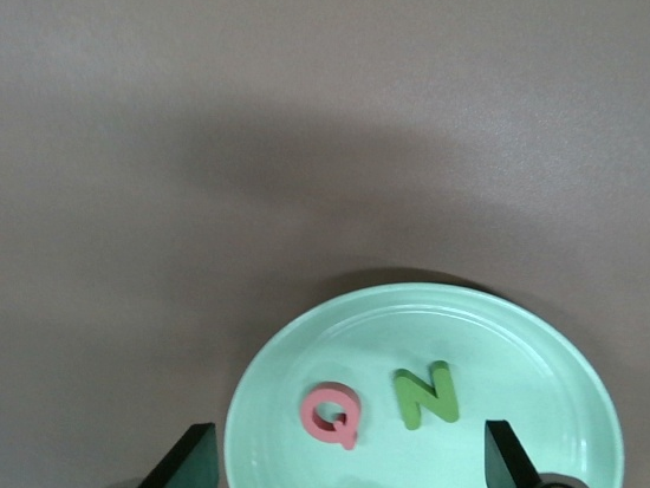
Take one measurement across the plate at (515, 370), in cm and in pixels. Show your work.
Actual size ~ 18.6 cm
Edges: (226, 430), (607, 396)
Size in pixels = sqrt((607 - 226)**2 + (430 - 396)**2) = 383 px
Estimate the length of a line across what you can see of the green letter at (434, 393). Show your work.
Actual size ~ 2.9 cm
Edges: (399, 401), (454, 390)
Size in pixels = sqrt((454 - 399)**2 + (401 - 390)**2) = 56 px
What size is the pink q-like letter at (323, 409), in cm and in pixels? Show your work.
Actual size ~ 3.1 cm
Edges: (303, 403), (358, 421)
Size in pixels = sqrt((358 - 303)**2 + (421 - 403)**2) = 58 px
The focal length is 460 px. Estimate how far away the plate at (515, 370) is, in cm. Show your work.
Distance = focal length * actual size / size in pixels = 460 * 18.6 / 383 = 22.3 cm
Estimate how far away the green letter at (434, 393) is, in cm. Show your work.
Distance = focal length * actual size / size in pixels = 460 * 2.9 / 56 = 23.8 cm
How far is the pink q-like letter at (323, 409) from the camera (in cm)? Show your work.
Distance = focal length * actual size / size in pixels = 460 * 3.1 / 58 = 24.6 cm
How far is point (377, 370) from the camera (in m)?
0.24
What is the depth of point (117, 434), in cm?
26.7
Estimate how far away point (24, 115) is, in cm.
22.7
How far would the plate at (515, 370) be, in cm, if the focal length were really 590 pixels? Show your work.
Distance = focal length * actual size / size in pixels = 590 * 18.6 / 383 = 28.7 cm
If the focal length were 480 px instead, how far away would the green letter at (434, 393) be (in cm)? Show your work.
Distance = focal length * actual size / size in pixels = 480 * 2.9 / 56 = 24.9 cm
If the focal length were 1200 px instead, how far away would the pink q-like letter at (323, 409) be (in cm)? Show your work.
Distance = focal length * actual size / size in pixels = 1200 * 3.1 / 58 = 64.1 cm
